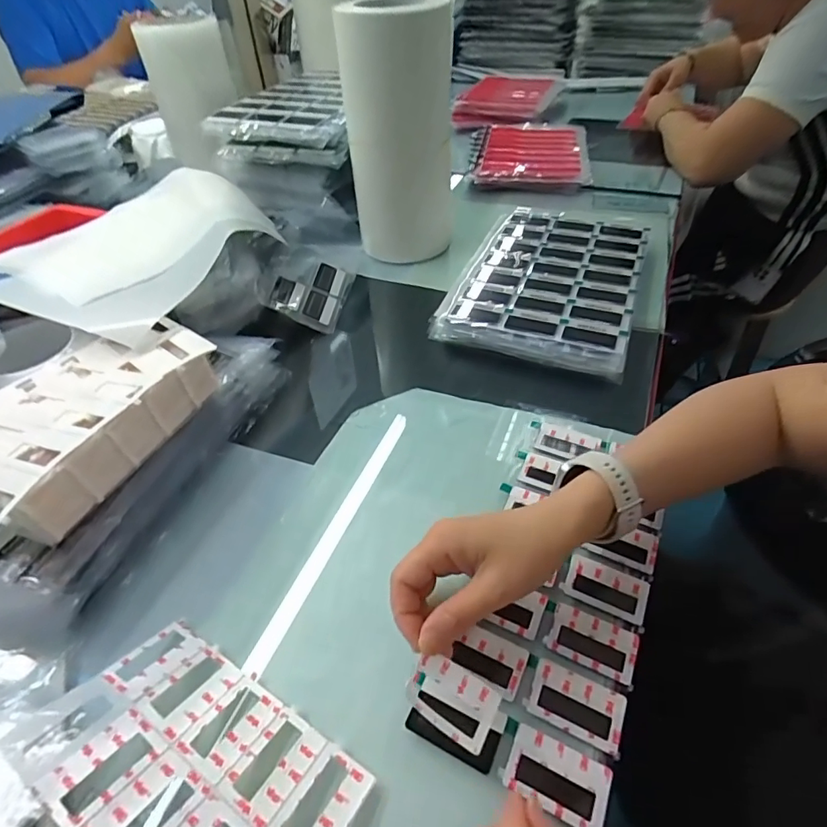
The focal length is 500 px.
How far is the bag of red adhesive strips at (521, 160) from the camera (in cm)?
95.0
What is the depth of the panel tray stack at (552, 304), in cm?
61.6
